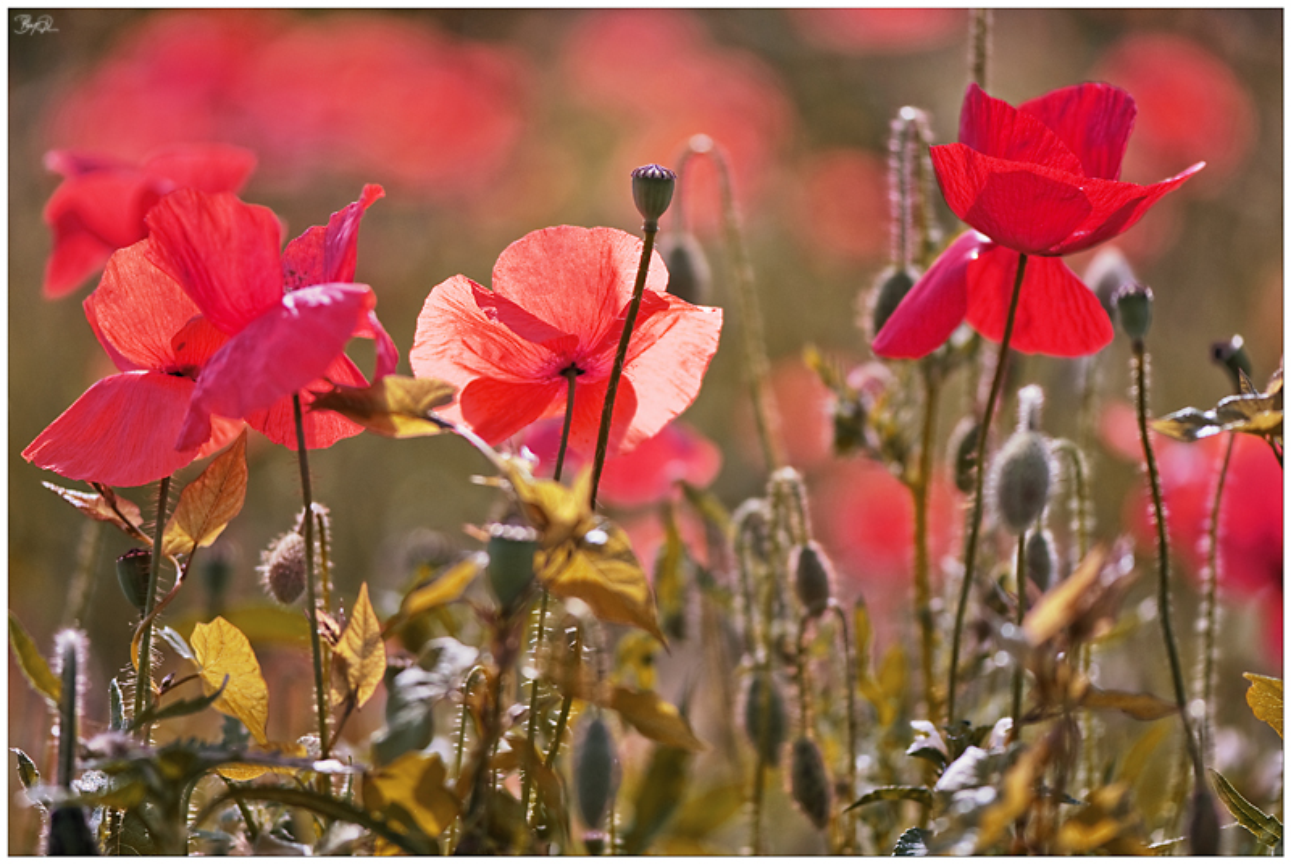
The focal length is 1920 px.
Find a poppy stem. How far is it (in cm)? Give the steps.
Position in the image: (981, 485)
Edge pixels: (946, 724), (1020, 255)
Size in pixels = √((1020 − 946)² + (724 − 255)²) = 475 px
Real size ≈ 10.6 cm
Depth = focal length × real size / size in pixels = 1920 × 10.6 / 475 = 42.8 cm
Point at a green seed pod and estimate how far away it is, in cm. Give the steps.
Position in the image: (594, 771)
Edge pixels: (594, 830), (596, 716)
Size in pixels = √((596 − 594)² + (830 − 716)²) = 114 px
Real size ≈ 2.7 cm
Depth = focal length × real size / size in pixels = 1920 × 2.7 / 114 = 45.5 cm
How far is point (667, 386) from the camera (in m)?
0.436
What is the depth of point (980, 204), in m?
0.423
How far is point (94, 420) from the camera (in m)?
0.408
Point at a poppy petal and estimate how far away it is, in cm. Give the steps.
Position in the image: (276, 354)
Edge pixels: (176, 443), (367, 286)
Size in pixels = √((367 − 176)² + (443 − 286)²) = 247 px
Real size ≈ 4.7 cm
Depth = focal length × real size / size in pixels = 1920 × 4.7 / 247 = 36.5 cm
